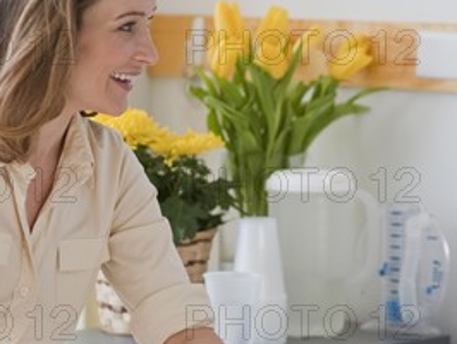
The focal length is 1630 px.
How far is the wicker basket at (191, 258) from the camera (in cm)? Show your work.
Opposite edges: (85, 318), (210, 264)
Real size ≈ 25.2 cm
Size in pixels = √((210 − 85)² + (318 − 264)²) = 136 px
Depth = focal length × real size / size in pixels = 1630 × 25.2 / 136 = 302.0 cm
